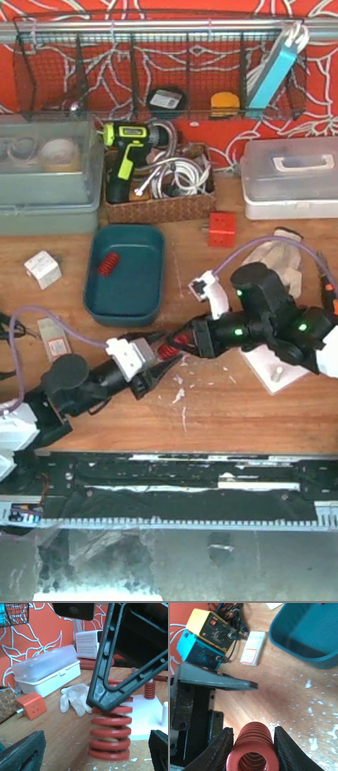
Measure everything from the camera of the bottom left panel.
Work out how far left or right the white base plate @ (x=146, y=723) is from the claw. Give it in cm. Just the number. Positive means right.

11.1

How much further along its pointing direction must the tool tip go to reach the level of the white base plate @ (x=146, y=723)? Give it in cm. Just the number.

17.2

